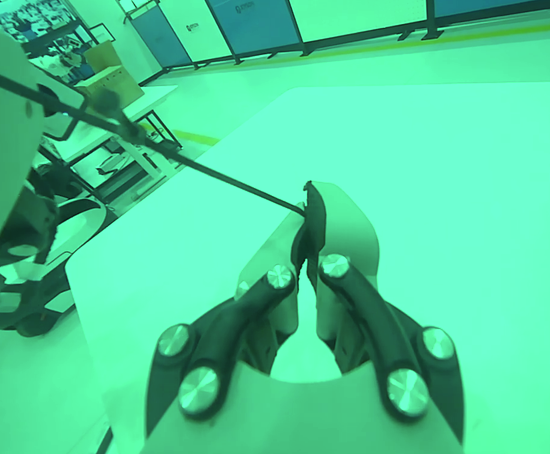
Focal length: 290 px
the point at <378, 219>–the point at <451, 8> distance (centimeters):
235.0
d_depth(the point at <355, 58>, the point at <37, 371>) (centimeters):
60.2
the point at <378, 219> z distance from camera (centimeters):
28.1
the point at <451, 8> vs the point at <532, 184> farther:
point at <451, 8>
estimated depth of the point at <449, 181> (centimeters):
26.9
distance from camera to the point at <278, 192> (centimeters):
38.8
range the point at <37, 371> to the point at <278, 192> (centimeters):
170.8
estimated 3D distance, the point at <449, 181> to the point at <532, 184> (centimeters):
7.2
